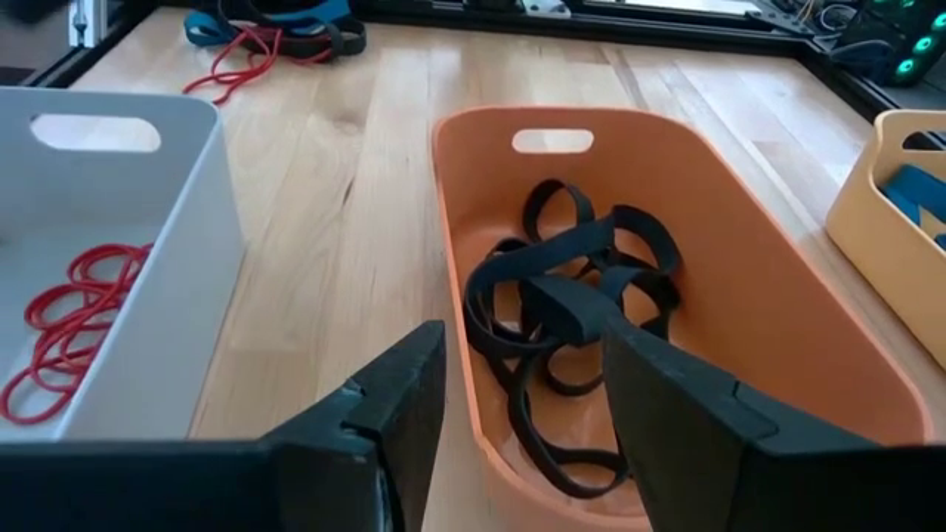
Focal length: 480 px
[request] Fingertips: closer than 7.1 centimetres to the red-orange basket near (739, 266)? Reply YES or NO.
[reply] NO
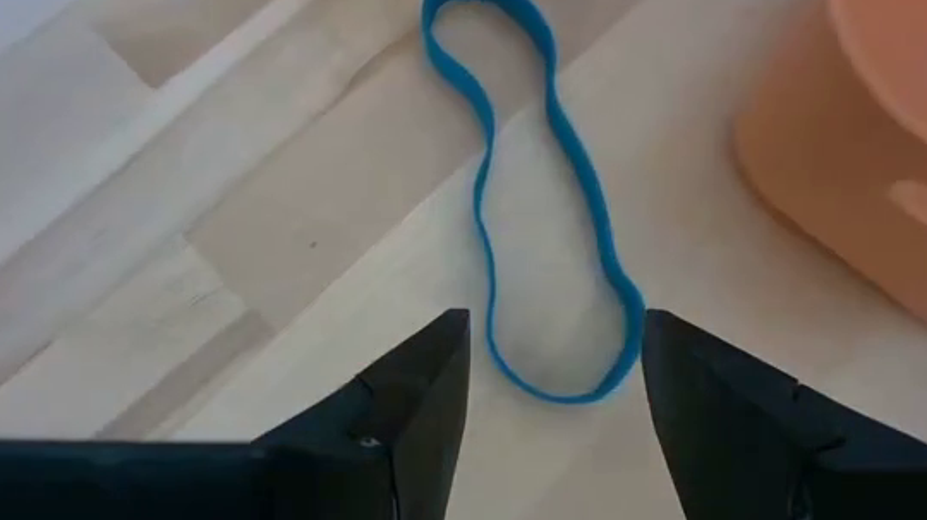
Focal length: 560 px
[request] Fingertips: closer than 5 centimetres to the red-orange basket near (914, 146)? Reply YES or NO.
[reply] NO
